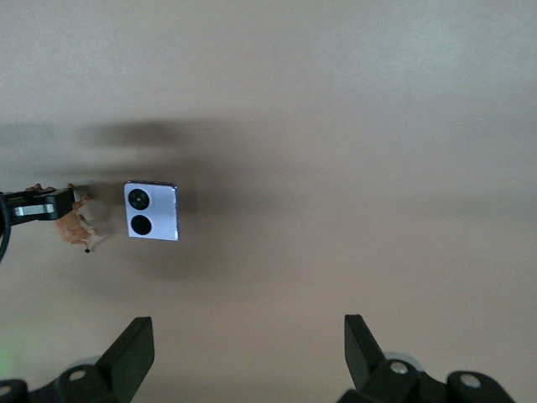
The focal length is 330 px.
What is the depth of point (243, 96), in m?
0.412
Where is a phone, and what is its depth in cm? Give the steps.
Pixel: (152, 211)
Edges: (126, 211), (177, 211)
Size in the image = 177 - 126 = 51 px
True size ≈ 7.5 cm
Distance = focal length · true size / size in the image = 330 · 7.5 / 51 = 48.5 cm
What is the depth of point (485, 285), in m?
0.471
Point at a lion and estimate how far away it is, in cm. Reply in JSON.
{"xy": [74, 225], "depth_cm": 46.1}
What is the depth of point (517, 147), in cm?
40.2
